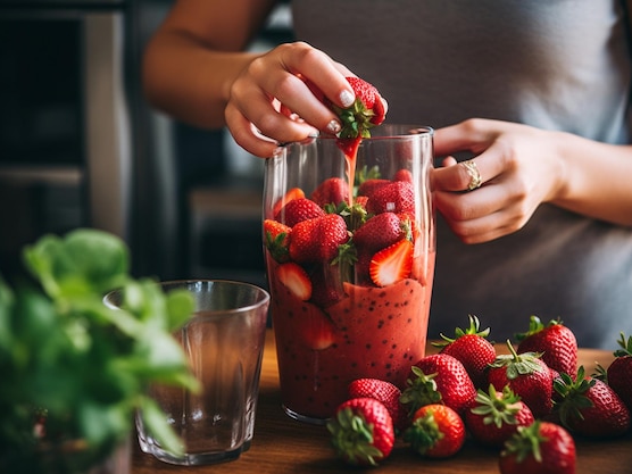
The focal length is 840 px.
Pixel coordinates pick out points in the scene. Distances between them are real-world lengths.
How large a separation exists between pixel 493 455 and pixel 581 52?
0.71 metres

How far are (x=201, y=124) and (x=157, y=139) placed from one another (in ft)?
2.79

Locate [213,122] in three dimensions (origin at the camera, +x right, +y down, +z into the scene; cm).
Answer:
(-15, -17, 126)

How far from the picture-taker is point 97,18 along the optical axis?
200cm

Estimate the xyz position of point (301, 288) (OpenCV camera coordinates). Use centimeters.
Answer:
(-1, 4, 72)

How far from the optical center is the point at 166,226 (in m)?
2.16

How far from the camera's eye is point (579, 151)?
1.04 metres

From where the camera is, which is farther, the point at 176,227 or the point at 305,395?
the point at 176,227

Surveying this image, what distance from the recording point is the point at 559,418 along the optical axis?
2.33 feet

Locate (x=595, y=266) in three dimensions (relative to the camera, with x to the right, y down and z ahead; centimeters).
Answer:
(41, 4, 123)

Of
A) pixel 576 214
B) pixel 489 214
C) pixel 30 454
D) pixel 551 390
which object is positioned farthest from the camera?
pixel 576 214

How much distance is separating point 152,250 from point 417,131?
1.45m

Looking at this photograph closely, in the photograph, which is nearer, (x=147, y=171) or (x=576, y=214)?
(x=576, y=214)

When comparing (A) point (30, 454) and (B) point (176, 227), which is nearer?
(A) point (30, 454)

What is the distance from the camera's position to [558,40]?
1.17 meters

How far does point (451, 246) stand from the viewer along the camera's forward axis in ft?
4.00

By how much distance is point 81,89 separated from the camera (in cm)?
204

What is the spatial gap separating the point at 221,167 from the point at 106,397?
1.99 metres

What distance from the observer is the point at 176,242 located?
2177 mm

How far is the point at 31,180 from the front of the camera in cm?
210

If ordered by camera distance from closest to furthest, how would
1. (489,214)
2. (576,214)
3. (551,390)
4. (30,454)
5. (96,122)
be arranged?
(30,454), (551,390), (489,214), (576,214), (96,122)

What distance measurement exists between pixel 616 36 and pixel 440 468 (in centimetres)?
80

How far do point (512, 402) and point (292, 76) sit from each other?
1.15ft
